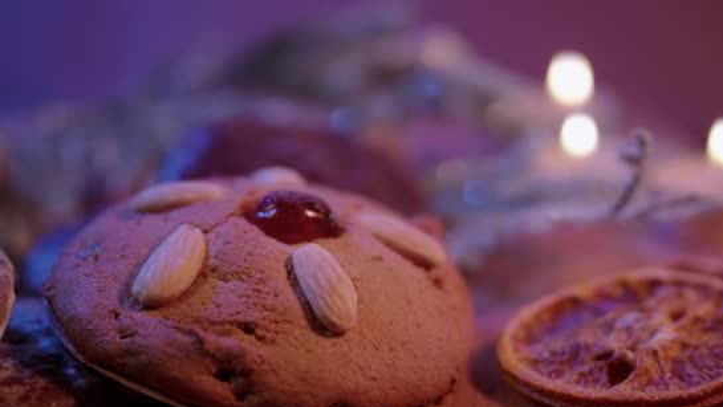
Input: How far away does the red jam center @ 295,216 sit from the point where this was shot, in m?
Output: 0.246 m.
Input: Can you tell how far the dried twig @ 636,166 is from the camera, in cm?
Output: 29.1 cm.
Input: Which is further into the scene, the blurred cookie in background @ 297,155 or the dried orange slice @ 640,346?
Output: The blurred cookie in background.
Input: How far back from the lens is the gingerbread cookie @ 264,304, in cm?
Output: 23.3 cm.
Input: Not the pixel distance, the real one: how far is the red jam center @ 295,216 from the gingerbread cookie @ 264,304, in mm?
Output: 23 mm.
